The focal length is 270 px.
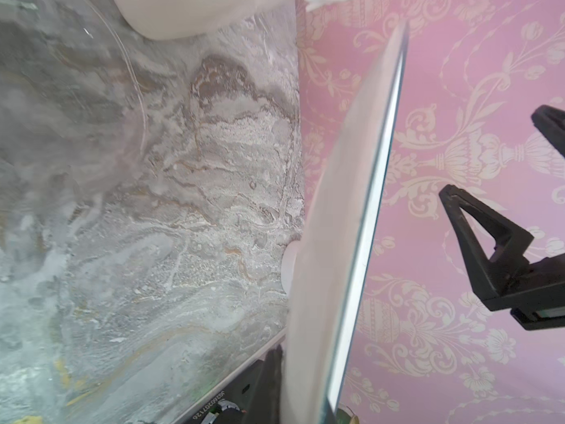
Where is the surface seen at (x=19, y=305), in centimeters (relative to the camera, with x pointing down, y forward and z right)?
(5.9, 19.1, -17.7)

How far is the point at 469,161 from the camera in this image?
42.5 centimetres

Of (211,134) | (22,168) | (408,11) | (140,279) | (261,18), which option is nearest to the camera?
(22,168)

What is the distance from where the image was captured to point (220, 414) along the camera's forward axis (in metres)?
0.313

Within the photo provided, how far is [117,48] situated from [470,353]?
615mm

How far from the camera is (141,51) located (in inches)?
10.19

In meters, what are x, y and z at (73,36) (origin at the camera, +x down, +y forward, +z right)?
(-0.127, 0.214, -0.162)

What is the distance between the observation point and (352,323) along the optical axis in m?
0.068

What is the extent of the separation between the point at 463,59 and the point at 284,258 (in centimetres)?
40.9

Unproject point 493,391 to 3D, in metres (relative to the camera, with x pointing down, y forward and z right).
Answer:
(0.271, 0.438, 0.342)

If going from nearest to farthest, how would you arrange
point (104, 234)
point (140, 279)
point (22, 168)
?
point (22, 168), point (104, 234), point (140, 279)

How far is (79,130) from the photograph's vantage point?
218 millimetres

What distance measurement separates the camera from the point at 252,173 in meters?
0.392

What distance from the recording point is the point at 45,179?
0.201 m

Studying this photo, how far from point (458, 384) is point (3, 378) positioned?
584 mm

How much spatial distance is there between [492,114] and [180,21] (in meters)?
0.442

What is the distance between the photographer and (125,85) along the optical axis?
0.247 m

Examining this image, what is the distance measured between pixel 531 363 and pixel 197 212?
1.731 feet

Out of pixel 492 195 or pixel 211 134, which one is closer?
pixel 211 134

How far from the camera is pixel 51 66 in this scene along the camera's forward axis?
203mm

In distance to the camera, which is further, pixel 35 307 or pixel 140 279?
pixel 140 279

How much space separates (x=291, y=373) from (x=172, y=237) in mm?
243

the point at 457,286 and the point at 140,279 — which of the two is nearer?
the point at 140,279
